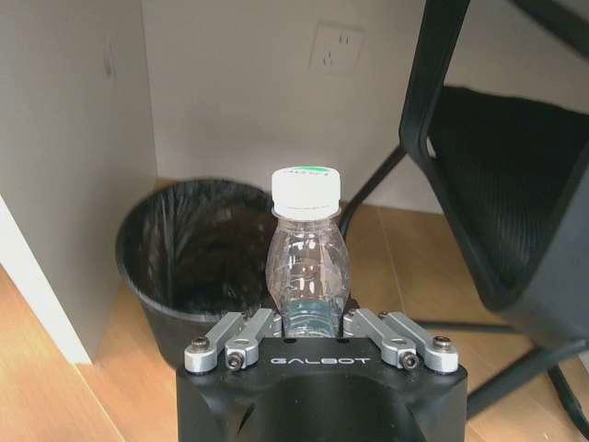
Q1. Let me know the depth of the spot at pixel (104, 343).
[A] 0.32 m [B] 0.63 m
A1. [B]

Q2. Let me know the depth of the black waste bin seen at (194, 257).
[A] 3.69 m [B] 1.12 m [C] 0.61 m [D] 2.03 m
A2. [C]

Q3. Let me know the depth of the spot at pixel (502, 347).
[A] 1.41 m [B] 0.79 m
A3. [B]

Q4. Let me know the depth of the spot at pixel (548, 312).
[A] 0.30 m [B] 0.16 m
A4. [A]

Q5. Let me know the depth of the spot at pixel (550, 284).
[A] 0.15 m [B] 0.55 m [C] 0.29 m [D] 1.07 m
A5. [C]

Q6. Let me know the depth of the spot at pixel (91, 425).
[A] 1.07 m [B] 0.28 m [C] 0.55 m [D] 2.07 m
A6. [C]

